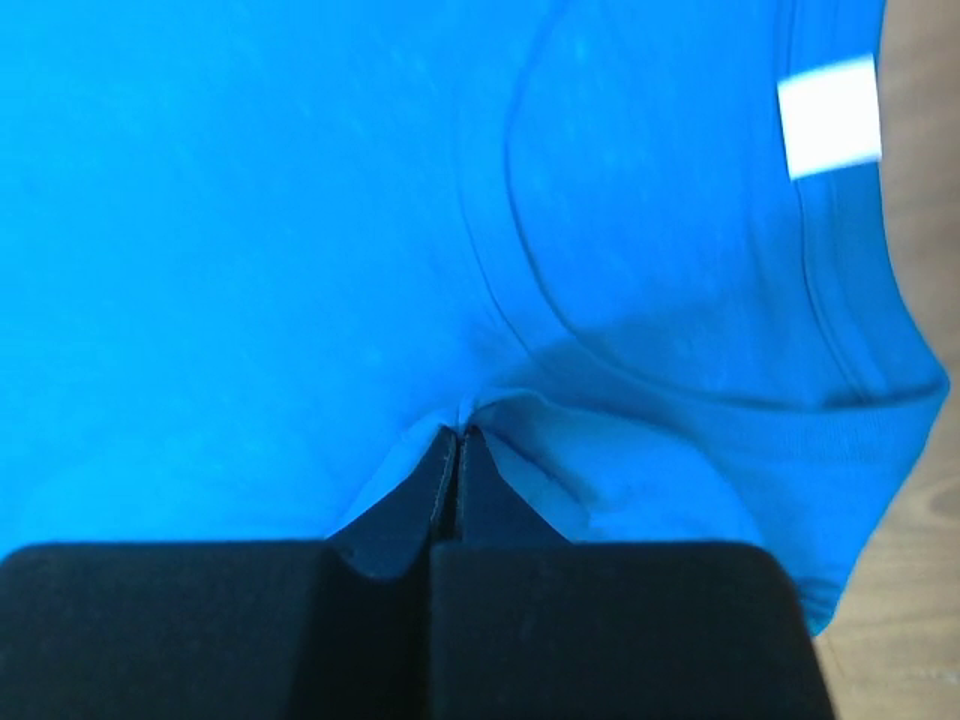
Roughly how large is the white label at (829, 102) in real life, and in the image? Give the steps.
True size ≈ 2.7 cm
Endpoints: (824, 67), (838, 167)
Apparent size = √((838 − 824)² + (167 − 67)²) = 101 px
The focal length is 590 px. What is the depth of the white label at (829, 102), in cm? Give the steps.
Depth = focal length × true size ÷ apparent size = 590 × 2.7 ÷ 101 = 15.8 cm
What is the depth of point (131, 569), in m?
0.03
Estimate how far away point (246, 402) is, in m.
0.24
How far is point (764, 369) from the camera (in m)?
0.19
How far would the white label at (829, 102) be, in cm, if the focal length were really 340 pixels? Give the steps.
Depth = focal length × true size ÷ apparent size = 340 × 2.7 ÷ 101 = 9.1 cm
